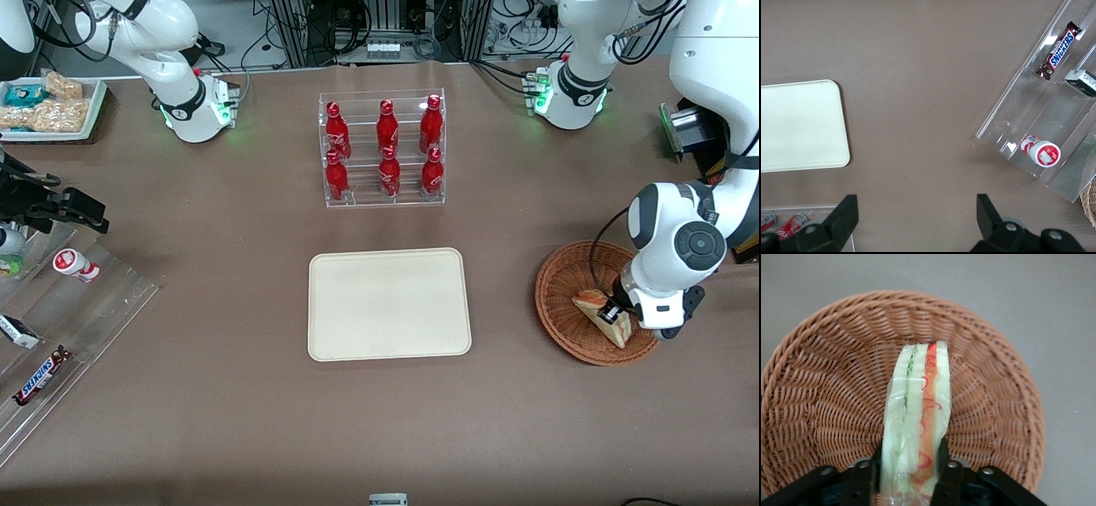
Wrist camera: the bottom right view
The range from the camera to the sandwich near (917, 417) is 14.6 cm.
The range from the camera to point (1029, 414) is 19.2 cm.
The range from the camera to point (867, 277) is 23.6 cm.
